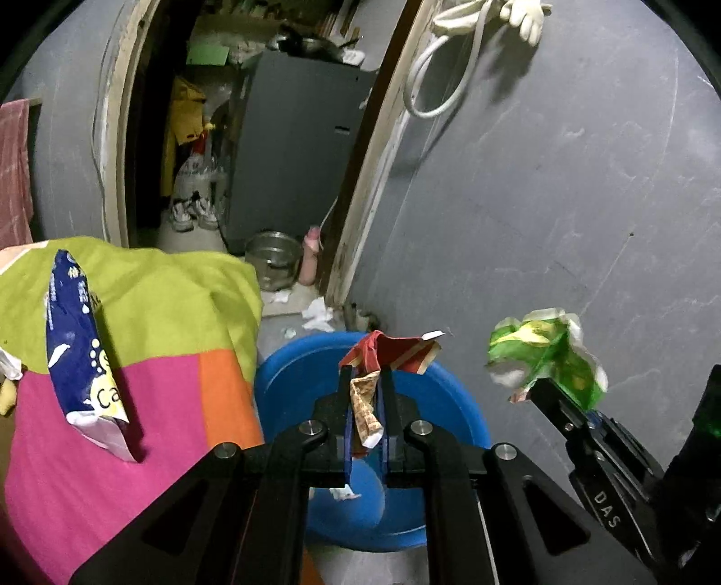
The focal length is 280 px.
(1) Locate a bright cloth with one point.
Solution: column 148, row 315
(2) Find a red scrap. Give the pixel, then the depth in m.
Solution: column 390, row 353, 0.130 m
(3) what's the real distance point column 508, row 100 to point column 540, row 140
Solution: 0.141 m
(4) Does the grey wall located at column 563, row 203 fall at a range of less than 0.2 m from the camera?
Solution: nope
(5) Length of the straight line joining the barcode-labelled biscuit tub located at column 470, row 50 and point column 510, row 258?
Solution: barcode-labelled biscuit tub not visible
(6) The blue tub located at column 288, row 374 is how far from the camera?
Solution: 0.306 m
